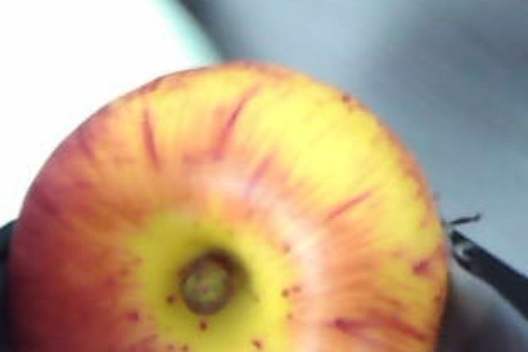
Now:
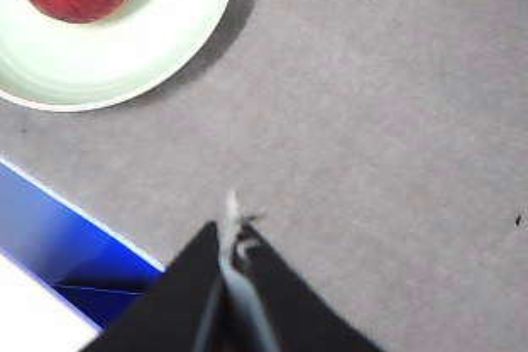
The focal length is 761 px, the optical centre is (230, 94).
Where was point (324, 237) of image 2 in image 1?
out of view
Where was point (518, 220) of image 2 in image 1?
out of view
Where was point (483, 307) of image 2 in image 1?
out of view
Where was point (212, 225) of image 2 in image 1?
on the gripper
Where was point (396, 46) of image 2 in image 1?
out of view
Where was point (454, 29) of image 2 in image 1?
out of view
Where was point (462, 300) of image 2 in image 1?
out of view
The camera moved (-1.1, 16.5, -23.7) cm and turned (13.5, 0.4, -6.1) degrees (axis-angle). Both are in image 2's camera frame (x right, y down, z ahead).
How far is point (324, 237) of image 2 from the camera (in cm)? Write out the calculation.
In image 1: out of view, so can't triangulate
Depth ≈ 43.4 cm
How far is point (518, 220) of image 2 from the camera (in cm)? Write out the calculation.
In image 1: out of view, so can't triangulate
Depth ≈ 42.4 cm
